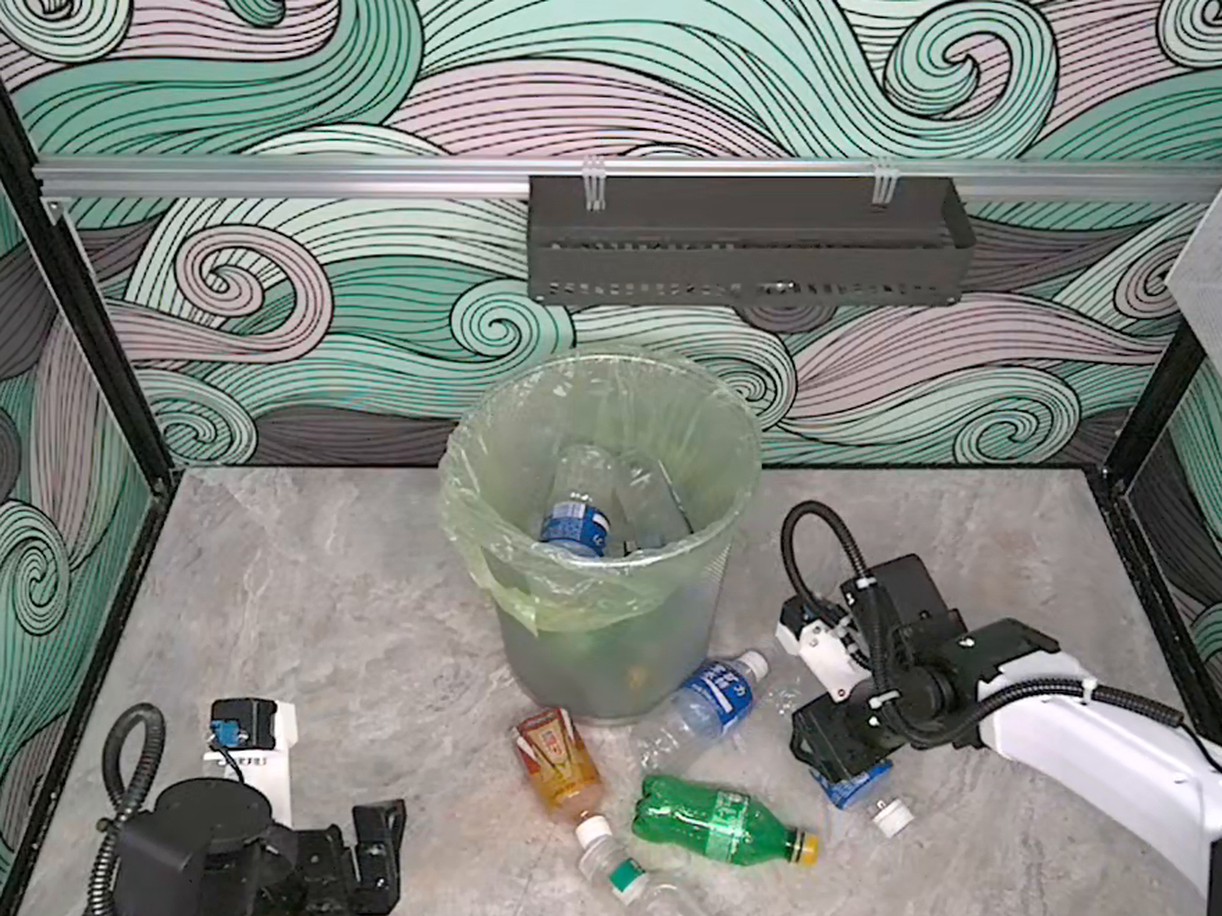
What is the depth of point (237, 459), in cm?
126.3
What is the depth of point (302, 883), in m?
0.603
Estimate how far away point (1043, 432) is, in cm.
123.9
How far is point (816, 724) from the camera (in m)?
0.804
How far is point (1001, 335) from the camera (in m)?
1.127
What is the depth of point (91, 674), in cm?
110.9
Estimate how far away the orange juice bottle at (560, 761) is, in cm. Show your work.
Physical span ≈ 10.2 cm
Edges: (532, 713), (587, 809)
Span in pixels = √((587 - 532)² + (809 - 713)²) = 111 px
Focal length ≈ 1010 px
Depth = focal length · physical span / span in pixels = 1010 · 10.2 / 111 = 92.8 cm
